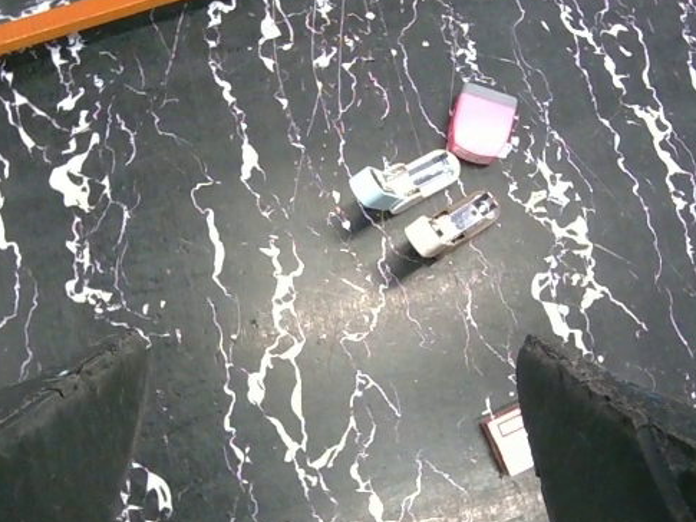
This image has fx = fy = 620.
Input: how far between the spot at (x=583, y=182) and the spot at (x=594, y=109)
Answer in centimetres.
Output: roughly 6.4 cm
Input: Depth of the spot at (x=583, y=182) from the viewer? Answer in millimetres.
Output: roughly 477 mm
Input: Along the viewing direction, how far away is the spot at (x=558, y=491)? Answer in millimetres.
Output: roughly 120 mm
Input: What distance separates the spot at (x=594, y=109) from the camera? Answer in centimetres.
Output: roughly 49.3 cm
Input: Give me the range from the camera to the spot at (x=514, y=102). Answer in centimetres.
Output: roughly 46.2 cm
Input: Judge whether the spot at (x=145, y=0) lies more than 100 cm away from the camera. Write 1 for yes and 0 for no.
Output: 0
